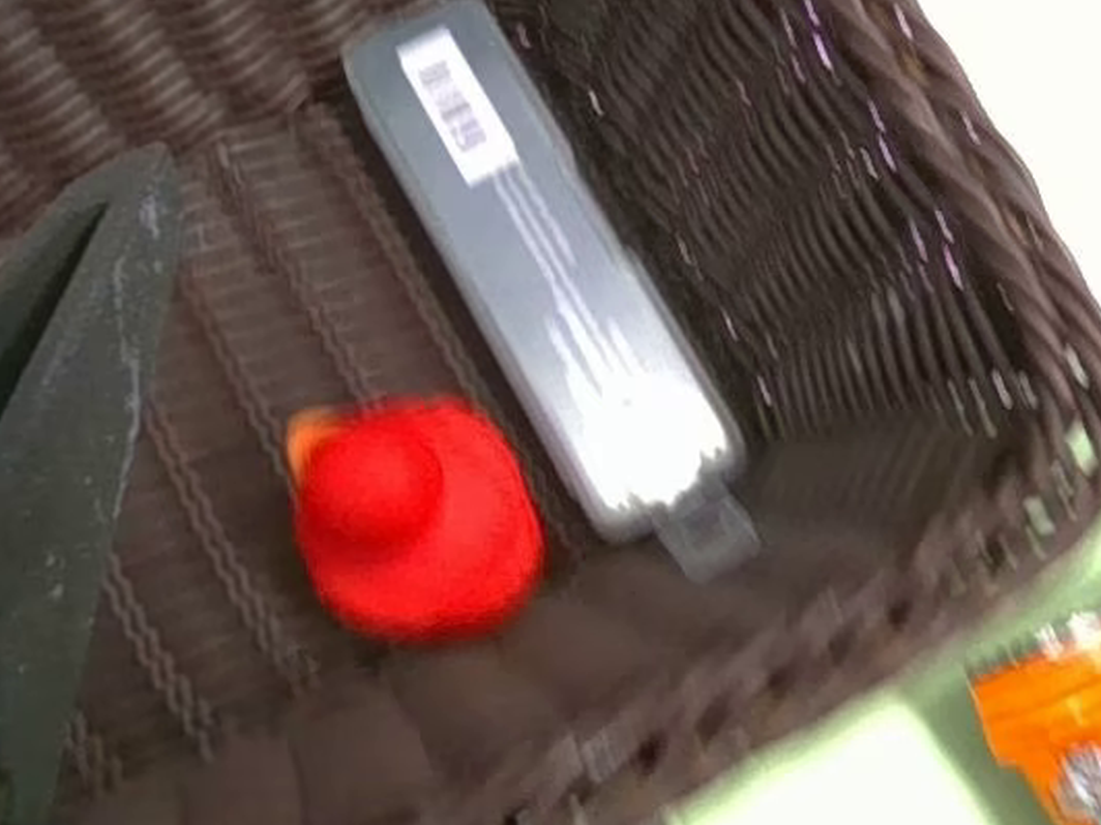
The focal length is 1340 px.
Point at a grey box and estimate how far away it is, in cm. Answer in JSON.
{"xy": [557, 286], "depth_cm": 28.7}
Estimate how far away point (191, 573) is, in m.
0.28
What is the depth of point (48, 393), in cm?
9.0
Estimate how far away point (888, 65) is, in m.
0.23
